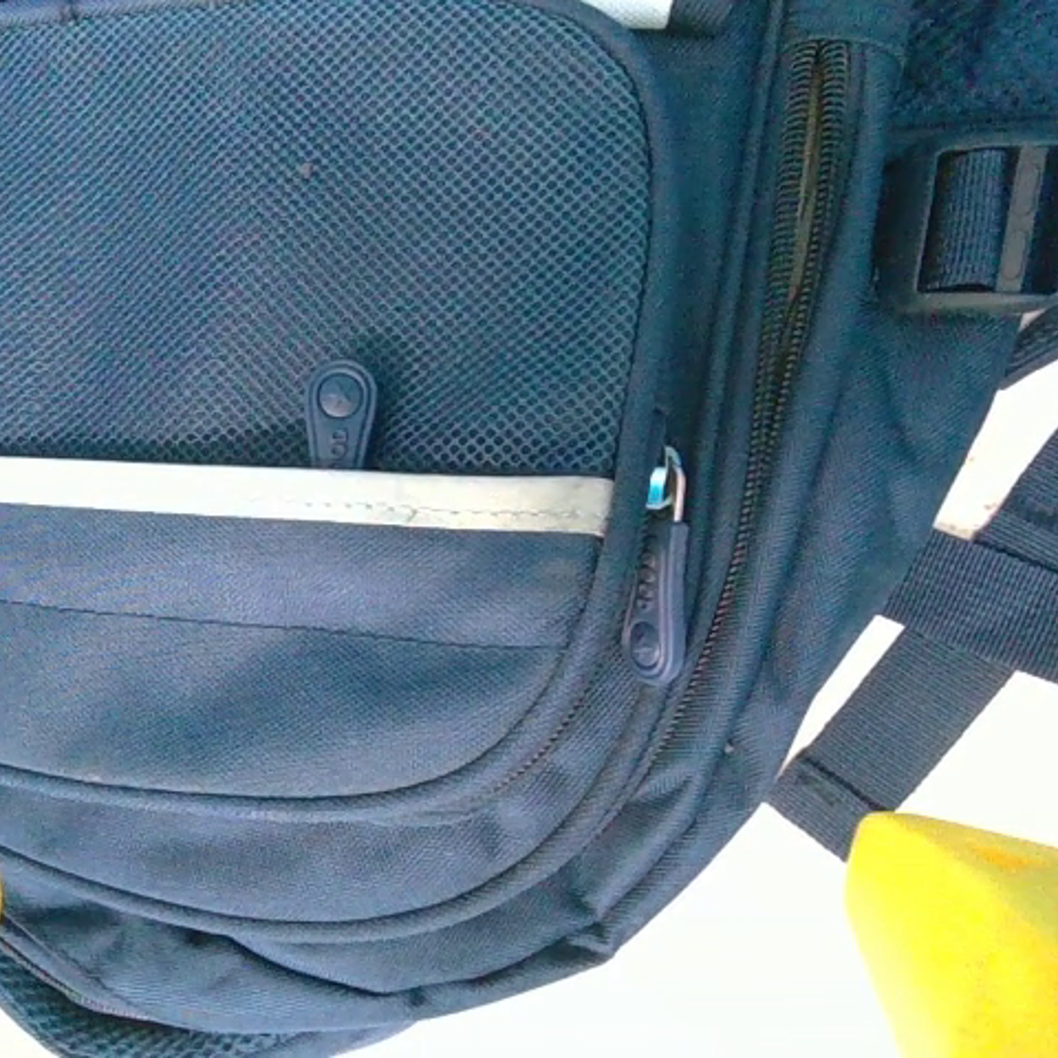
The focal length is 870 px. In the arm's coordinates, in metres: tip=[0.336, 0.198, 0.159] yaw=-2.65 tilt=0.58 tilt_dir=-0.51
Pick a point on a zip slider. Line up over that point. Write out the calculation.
Zip slider: pixel (653, 629)
Spot straight below the gripper: (530, 743)
Error right in the picture ≈ 0.020 m
Error up in the picture ≈ 0.019 m
Picture right, in the arm's axes = (cos(yaw), sin(yaw)) = (cos(-2.65), sin(-2.65)) = (-0.882, -0.472)
Picture up, in the arm's axes = (-sin(yaw), cos(yaw)) = (0.472, -0.882)
Move = error right · picture right + error up · picture up = 0.020 · (-0.882, -0.472) + 0.019 · (0.472, -0.882) = (-0.009, -0.026) m
Goal = tip + move = (0.336, 0.198) + (-0.009, -0.026) = (0.327, 0.172) m
Distance to move = √((-0.009)² + (-0.026)²) = 0.028 m
Already lined up (within 0.02 m)? 0.028 ≥ 0.02, so no
